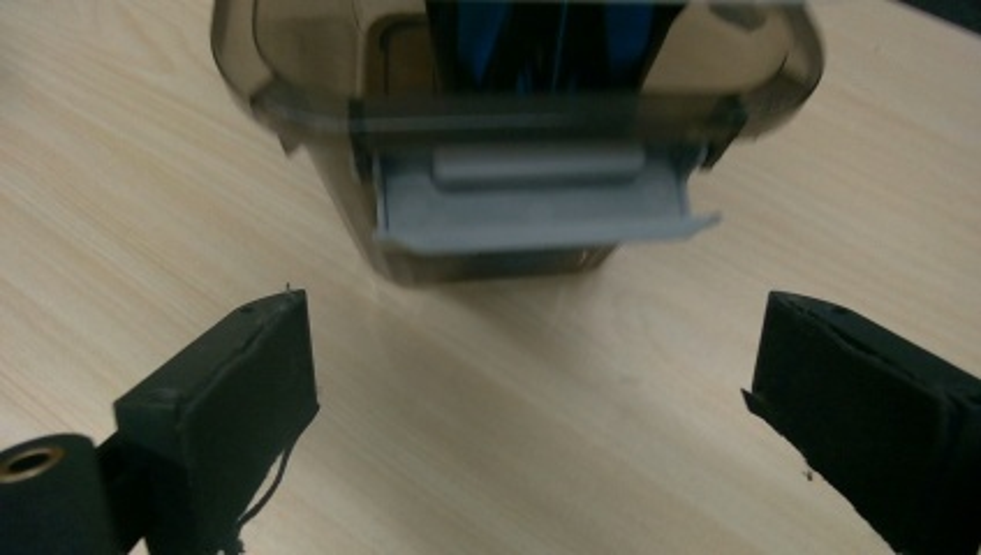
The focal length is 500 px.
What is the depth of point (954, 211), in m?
0.287
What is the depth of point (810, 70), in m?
0.136
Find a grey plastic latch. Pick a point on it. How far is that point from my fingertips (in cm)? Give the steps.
Where the fingertips would meet: pixel (529, 306), depth ~ 11.2 cm
Grey plastic latch: pixel (470, 200), depth ~ 14.0 cm
Forward = object depth - fingertip depth = 14.0 - 11.2 = 2.8 cm
Right of the fingertips ~ -1.4 cm
Down from the fingertips ~ -2.8 cm
Straight-line distance = sqrt(forward**2 + right**2 + down**2) = sqrt(2.8**2 + (-1.4)**2 + (-2.8)**2) = 4.2 cm
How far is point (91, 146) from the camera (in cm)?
25.9
